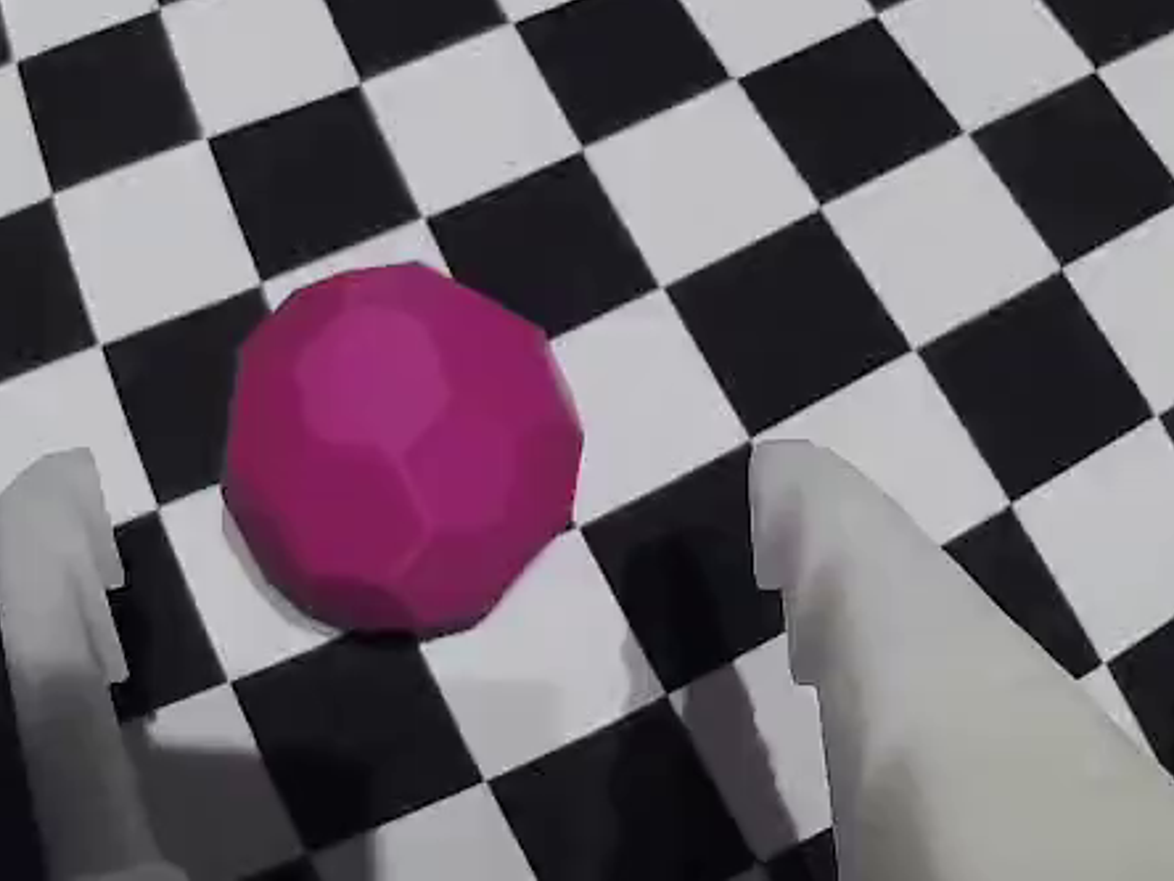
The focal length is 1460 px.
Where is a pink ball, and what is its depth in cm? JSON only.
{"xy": [403, 459], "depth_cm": 11.8}
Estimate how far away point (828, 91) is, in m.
0.170
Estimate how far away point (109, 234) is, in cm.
15.9
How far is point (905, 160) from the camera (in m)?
0.165
